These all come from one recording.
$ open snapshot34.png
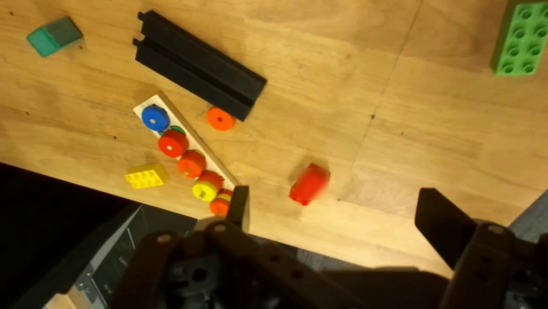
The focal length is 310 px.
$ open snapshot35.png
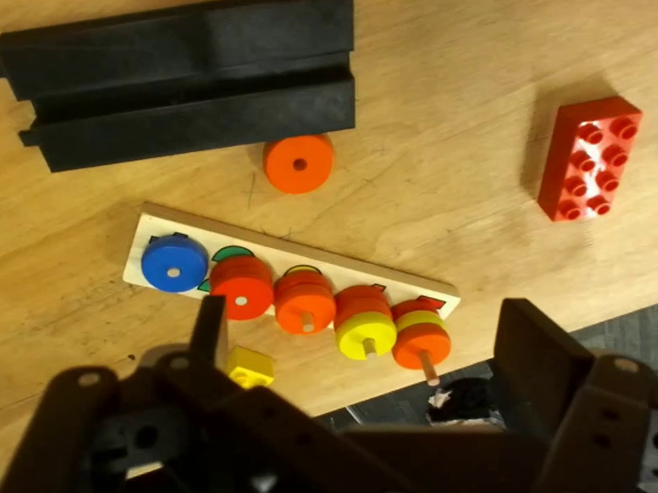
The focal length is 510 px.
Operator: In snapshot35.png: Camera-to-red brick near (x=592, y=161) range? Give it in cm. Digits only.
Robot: 26.1
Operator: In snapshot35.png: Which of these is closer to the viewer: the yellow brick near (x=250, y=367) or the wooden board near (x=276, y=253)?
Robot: wooden board
